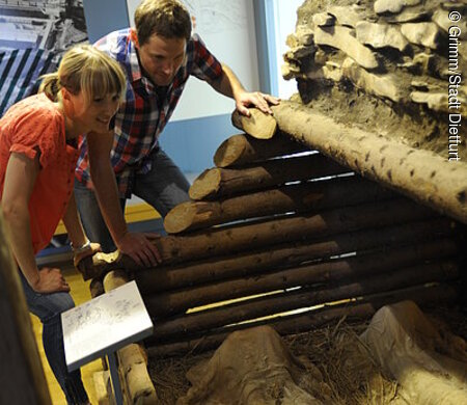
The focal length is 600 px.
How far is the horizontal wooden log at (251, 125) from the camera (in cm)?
365.9
